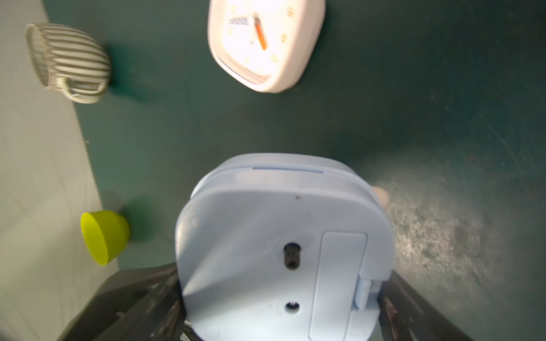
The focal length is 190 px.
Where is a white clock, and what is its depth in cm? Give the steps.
Location: (262, 33)
Opposite edges: (209, 46), (314, 46)
Apparent span = 314 − 209 = 105 px
Actual span ≈ 9.7 cm
Depth = focal length × actual span ÷ apparent span = 190 × 9.7 ÷ 105 = 17.6 cm
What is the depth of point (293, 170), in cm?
8.1
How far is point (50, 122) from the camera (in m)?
0.45
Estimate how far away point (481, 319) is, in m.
0.15
